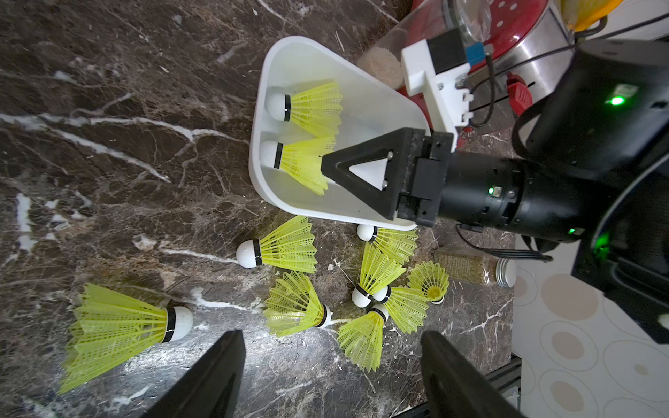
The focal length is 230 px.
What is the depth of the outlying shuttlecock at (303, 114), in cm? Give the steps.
Physical span ≈ 7.1 cm
Opposite edges: (278, 120), (341, 107)
Span in the image = √((341 - 278)² + (120 - 107)²) = 64 px
Distance = focal length × physical span / span in the image = 230 × 7.1 / 64 = 25.5 cm
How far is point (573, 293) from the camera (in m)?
0.591
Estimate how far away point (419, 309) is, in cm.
33.8
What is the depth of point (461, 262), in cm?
40.2
